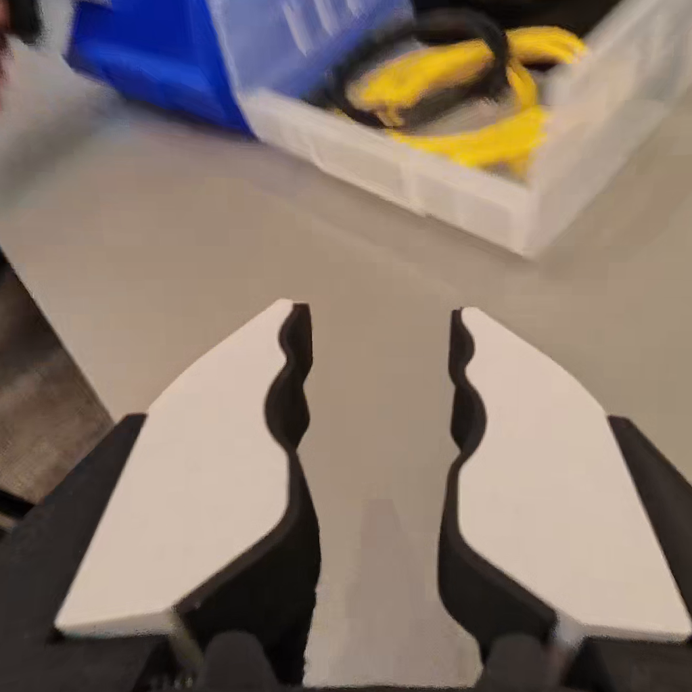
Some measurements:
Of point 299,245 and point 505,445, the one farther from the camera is point 299,245.
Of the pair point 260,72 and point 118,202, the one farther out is point 118,202.
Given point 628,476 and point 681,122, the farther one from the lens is point 681,122.
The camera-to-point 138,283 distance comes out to 35 centimeters.
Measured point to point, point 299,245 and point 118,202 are 16 centimeters apart.
